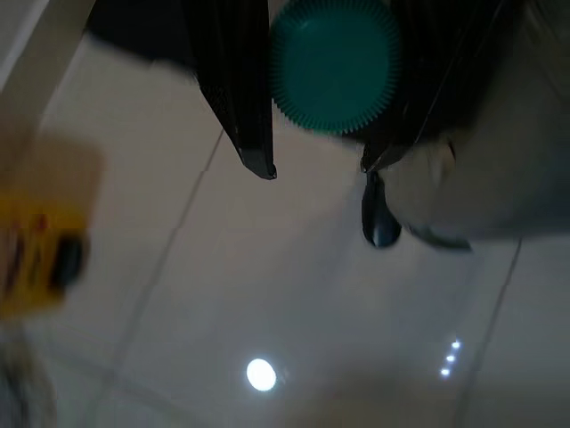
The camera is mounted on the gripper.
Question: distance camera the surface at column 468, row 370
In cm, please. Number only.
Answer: 59.9

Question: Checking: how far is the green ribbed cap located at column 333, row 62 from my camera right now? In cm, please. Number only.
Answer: 7.4

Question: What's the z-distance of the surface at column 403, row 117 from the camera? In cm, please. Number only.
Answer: 7.9

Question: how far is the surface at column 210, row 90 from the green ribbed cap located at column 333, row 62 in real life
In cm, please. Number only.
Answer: 2.6

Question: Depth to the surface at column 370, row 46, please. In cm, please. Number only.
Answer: 7.1

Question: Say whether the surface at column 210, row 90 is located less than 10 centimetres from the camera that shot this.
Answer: Yes

